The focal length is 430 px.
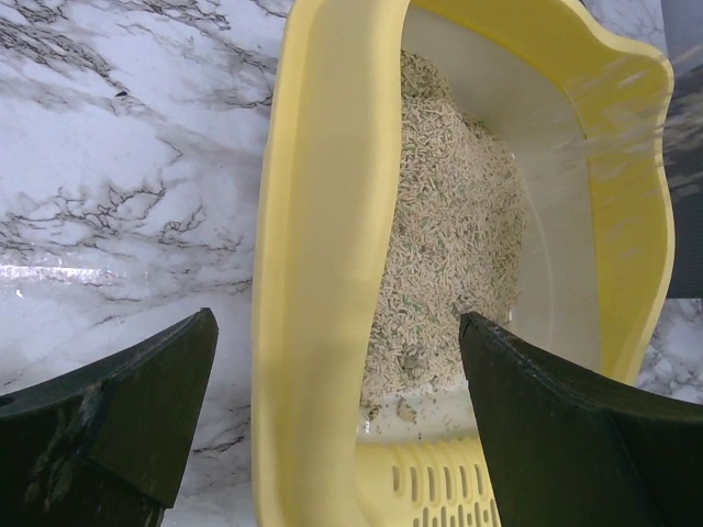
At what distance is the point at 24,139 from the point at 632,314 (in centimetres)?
40.1

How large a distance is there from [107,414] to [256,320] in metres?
0.120

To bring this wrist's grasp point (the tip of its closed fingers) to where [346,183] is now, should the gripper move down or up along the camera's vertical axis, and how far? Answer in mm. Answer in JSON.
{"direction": "up", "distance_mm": 55}

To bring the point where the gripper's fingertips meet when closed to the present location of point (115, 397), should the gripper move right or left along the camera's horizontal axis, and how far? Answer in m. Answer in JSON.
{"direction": "left", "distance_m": 0.043}

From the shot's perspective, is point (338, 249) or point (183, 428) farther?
point (338, 249)

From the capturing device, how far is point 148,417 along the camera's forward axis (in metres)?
0.101

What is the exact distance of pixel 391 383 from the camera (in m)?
0.322

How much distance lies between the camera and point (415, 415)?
0.331m

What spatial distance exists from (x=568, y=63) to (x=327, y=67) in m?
0.208

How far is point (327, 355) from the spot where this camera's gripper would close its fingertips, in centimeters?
3.8

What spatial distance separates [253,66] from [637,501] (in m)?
0.325

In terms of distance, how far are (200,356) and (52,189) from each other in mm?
171

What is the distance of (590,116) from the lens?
339mm

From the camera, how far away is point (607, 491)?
6.5cm

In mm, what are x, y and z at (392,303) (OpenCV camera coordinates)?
(29, 26, 323)

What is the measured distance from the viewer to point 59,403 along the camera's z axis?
74mm

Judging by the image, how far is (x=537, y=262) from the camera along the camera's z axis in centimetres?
39.9

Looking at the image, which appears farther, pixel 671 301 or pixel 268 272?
pixel 671 301

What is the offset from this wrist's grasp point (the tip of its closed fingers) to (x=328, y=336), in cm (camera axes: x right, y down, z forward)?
(-0.4, 1.0, 3.3)

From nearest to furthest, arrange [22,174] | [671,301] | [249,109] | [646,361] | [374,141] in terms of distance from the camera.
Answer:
[374,141], [22,174], [249,109], [646,361], [671,301]

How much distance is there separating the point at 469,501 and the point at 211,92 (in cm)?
30.2

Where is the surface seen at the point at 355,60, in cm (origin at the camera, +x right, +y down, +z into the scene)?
(0.0, -9.2, 18.9)

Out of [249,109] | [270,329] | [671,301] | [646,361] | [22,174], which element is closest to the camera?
[270,329]

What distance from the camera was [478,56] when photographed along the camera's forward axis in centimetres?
33.0

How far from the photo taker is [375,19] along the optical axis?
0.184 m

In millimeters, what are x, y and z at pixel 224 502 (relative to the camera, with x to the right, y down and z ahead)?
(-79, 142, 258)

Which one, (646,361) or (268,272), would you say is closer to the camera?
(268,272)
